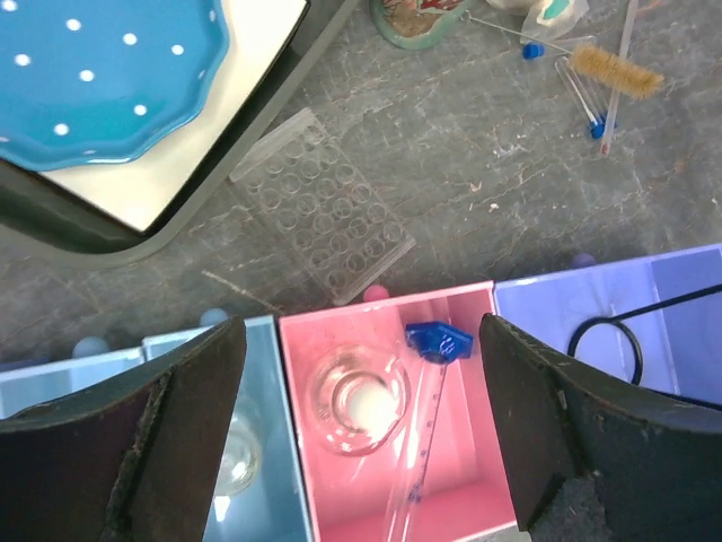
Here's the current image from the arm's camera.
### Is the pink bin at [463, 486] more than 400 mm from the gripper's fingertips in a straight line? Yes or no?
no

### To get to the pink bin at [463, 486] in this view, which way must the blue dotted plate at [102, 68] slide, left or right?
right

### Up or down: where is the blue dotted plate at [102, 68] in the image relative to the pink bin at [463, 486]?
up

